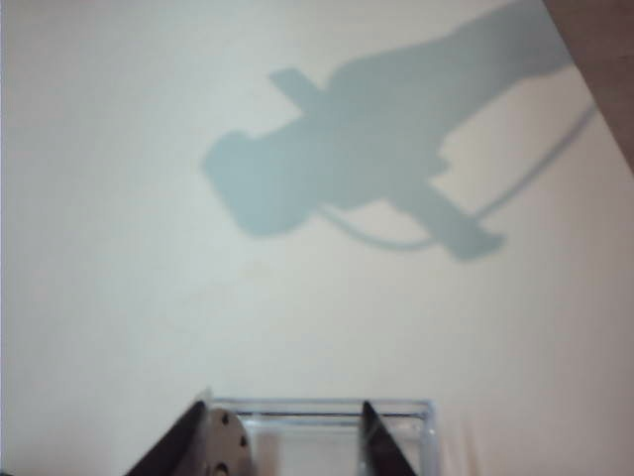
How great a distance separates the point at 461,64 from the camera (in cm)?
28.1

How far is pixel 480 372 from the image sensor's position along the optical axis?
0.166 meters

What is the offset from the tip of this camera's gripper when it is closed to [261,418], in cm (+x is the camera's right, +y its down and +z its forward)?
(-1.5, 2.9, 7.3)

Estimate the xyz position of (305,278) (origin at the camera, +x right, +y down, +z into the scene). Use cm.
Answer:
(-0.9, 1.8, 20.4)

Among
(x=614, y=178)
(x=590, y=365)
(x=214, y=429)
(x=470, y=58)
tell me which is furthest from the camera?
(x=470, y=58)

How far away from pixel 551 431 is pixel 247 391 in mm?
109

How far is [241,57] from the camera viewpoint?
0.328 meters

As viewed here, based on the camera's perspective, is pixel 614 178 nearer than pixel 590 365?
No

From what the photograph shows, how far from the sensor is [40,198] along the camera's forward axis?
0.267 meters

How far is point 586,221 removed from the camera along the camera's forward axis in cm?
19.8

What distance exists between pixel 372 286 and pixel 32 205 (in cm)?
20.8

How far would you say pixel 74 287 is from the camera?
22.2 cm

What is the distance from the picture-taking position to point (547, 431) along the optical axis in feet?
0.495

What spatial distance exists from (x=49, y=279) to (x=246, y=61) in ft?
0.635

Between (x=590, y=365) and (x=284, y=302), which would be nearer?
(x=590, y=365)

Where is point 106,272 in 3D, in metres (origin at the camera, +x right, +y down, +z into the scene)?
(-0.109, 0.016, 0.225)

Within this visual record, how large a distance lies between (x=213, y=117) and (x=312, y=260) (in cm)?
13.6

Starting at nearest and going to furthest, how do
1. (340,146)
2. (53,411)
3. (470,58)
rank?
(53,411), (340,146), (470,58)

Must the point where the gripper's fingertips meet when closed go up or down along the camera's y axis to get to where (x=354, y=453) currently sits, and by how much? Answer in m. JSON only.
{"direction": "down", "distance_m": 0.036}

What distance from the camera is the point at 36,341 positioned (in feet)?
0.677

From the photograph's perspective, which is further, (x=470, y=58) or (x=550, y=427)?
(x=470, y=58)

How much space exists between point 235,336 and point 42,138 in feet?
0.721

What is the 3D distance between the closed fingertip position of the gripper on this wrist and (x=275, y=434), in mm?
76

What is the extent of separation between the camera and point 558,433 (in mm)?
150

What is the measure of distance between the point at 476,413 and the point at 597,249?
0.088m

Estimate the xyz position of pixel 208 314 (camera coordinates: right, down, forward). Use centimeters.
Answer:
(-5.2, 3.4, 20.0)

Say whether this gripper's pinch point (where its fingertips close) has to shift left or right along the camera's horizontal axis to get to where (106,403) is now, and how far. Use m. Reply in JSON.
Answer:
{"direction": "left", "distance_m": 0.079}
